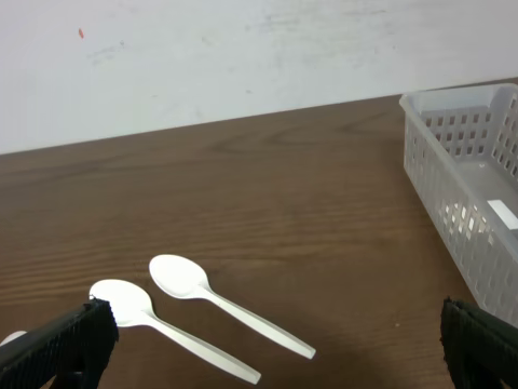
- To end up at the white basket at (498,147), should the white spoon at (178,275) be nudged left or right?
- Right
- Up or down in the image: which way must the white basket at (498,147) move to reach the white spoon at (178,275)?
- Down
